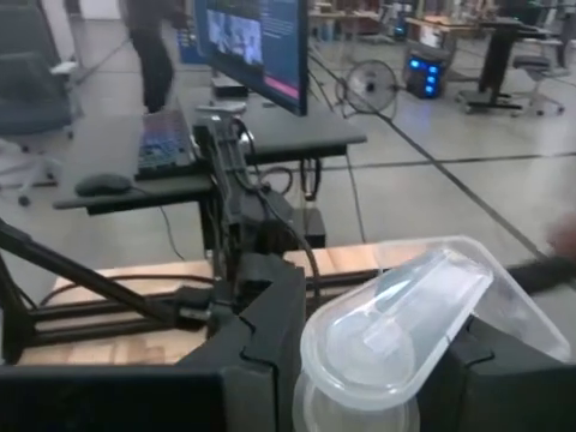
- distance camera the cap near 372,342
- It's about 7.0 centimetres away.
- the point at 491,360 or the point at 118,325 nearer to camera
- The point at 491,360 sits closer.
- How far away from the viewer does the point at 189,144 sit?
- 119.5 centimetres from the camera.
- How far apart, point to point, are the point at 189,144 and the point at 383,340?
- Just about 119.3 centimetres.
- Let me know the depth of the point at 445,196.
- 308.3 centimetres, roughly.
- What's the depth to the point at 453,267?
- 8.9 centimetres, roughly.
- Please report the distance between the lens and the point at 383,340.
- I'd say 7.0 centimetres.
